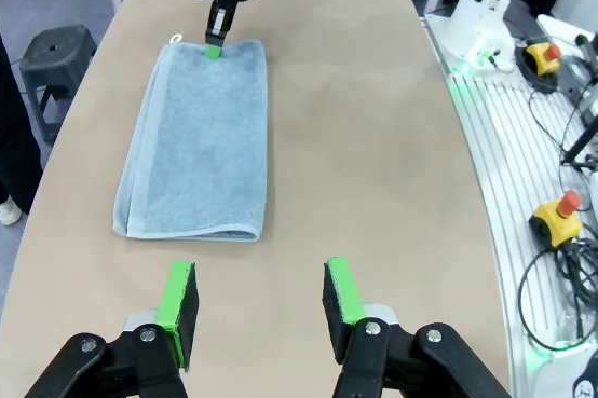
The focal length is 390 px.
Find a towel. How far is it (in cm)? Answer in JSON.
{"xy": [192, 183], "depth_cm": 47.6}
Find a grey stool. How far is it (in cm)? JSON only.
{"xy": [58, 55], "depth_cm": 131.4}
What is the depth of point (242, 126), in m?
0.527
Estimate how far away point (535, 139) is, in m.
0.732
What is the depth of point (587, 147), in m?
0.711
